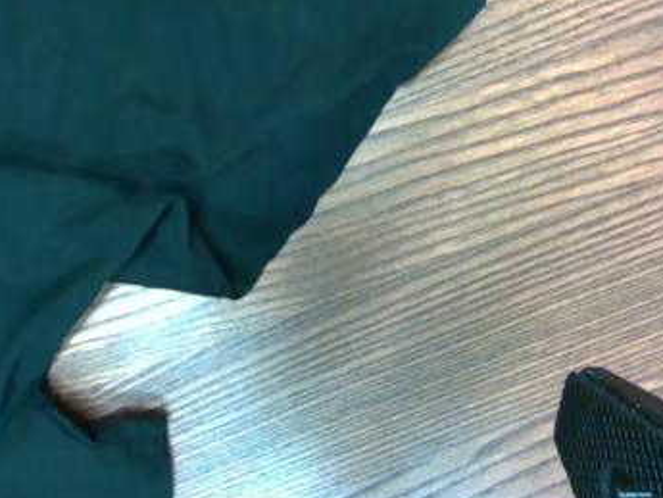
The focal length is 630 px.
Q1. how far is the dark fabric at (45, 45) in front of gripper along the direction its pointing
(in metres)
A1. 0.233 m

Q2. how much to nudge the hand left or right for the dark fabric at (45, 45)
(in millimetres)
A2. Left by 112 mm

